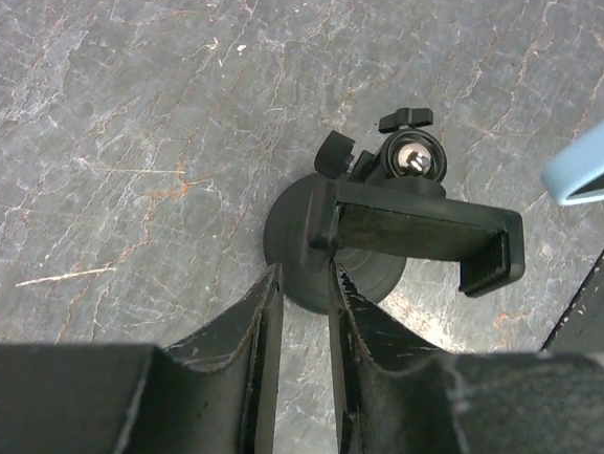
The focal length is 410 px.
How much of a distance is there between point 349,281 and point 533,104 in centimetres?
34.1

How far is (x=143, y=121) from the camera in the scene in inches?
13.11

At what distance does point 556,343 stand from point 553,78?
243 mm

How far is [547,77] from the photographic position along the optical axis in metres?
0.38

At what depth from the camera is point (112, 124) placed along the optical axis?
0.33 meters

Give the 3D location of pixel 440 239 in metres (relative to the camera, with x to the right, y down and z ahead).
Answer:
(0.048, 0.004, 0.142)

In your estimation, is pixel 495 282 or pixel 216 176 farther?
pixel 216 176

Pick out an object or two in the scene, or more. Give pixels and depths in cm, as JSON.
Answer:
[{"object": "phone", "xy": [598, 164], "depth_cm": 10.8}, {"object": "stand", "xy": [420, 221], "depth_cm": 13.5}]

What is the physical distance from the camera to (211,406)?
0.05 meters

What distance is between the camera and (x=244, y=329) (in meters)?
0.09

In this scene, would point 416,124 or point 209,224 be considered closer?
point 416,124

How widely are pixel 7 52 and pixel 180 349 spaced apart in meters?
0.38

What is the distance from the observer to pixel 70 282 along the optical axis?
30.1 cm

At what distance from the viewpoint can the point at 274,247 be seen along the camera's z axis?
12.10 inches

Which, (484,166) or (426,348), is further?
(484,166)

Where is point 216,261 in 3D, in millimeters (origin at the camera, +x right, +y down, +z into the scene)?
(-65, 26, 314)

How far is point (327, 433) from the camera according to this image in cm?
29.4

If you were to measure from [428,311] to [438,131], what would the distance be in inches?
6.10
